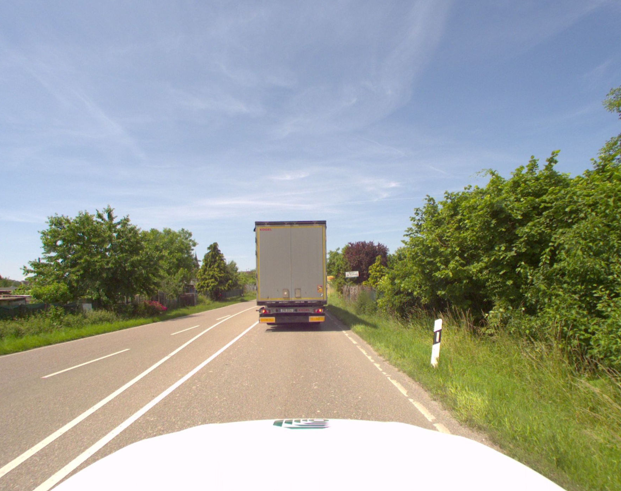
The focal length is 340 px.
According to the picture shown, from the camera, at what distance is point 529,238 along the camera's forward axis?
732 cm

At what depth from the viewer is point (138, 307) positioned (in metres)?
23.4

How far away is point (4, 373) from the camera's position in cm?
649

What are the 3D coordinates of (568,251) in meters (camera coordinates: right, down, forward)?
(4.51, 0.14, 6.27)

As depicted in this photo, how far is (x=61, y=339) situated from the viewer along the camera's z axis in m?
11.5

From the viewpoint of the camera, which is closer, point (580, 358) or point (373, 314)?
point (580, 358)

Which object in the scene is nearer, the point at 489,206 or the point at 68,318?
the point at 489,206

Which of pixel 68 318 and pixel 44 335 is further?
pixel 68 318

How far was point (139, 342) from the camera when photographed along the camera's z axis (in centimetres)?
1012

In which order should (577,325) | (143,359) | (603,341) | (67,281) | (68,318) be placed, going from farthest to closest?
(67,281)
(68,318)
(143,359)
(577,325)
(603,341)

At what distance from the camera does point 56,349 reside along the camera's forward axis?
31.7 ft

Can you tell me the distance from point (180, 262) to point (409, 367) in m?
54.3

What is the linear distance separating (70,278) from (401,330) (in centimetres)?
1763

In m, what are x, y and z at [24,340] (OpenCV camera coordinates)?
(-9.60, 3.14, 10.71)

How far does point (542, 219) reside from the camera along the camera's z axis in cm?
737

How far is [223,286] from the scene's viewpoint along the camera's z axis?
42.0 metres

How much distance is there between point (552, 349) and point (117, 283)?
834 inches

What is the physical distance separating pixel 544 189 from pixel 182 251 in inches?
2216

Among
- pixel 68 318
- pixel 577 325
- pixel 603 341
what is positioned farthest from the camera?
pixel 68 318

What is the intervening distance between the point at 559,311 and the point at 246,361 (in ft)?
19.7

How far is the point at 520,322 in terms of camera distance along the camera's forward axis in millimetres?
6217

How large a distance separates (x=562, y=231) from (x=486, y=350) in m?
2.72

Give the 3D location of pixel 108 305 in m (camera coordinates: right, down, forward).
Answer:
(-11.28, 3.28, 18.26)
